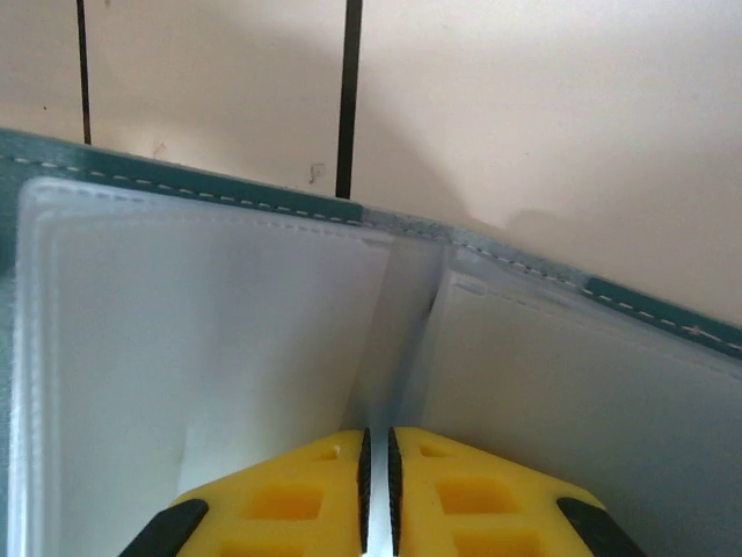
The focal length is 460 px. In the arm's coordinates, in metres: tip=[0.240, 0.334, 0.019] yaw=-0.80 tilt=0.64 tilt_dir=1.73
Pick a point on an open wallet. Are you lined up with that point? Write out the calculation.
Open wallet: at (198, 348)
Going straight down, the gripper lands at: (380, 452)
Offset right in the picture: about -0.014 m
Offset up in the picture: about 0.027 m
Picture right, in the arm's axes = (cos(yaw), sin(yaw)) = (cos(-0.80), sin(-0.80)) = (0.697, -0.717)
Picture up, in the arm's axes = (-sin(yaw), cos(yaw)) = (0.717, 0.697)
Move = offset right * picture right + offset up * picture up = -0.014 * (0.697, -0.717) + 0.027 * (0.717, 0.697) = (0.010, 0.029) m
Goal = tip + move = (0.240, 0.334) + (0.010, 0.029) = (0.250, 0.363) m
Length of the move = sqrt(0.010^2 + 0.029^2) = 0.031 m
Lined up (within 0.02 m)? 0.031 >= 0.02, so no
